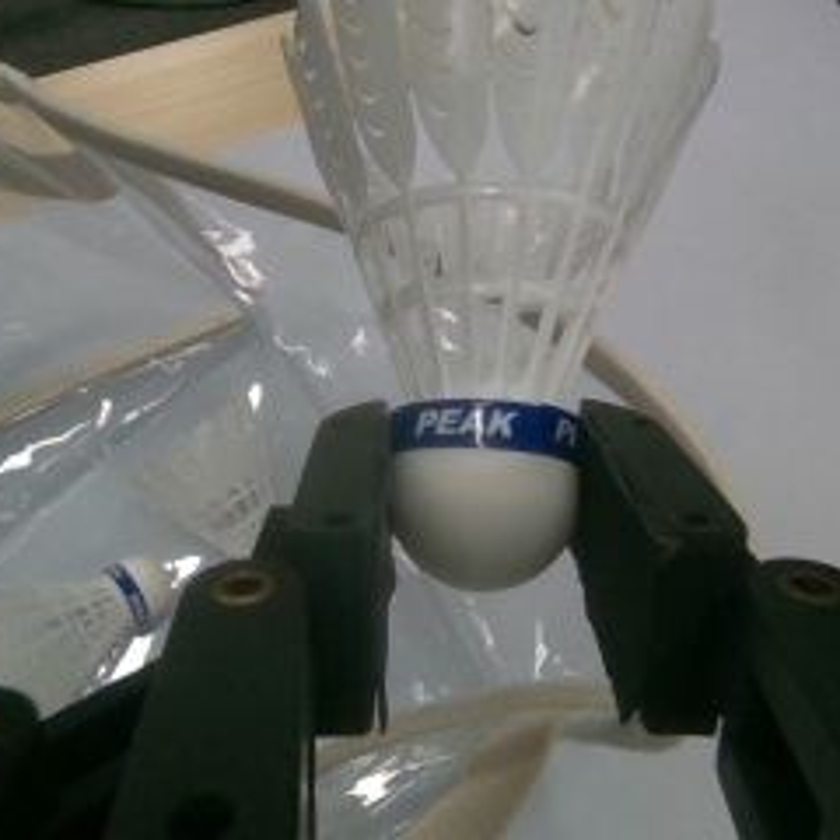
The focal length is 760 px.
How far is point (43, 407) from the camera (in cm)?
33.2
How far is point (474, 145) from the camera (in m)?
0.089
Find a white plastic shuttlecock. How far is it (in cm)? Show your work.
Location: (204, 481)
Endpoints: (184, 524), (266, 452)
Span in pixels = √((266 − 184)² + (524 − 452)²) = 109 px
Real span ≈ 4.8 cm
Depth = focal length × real span / span in pixels = 760 × 4.8 / 109 = 33.5 cm
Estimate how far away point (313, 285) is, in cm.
38.9
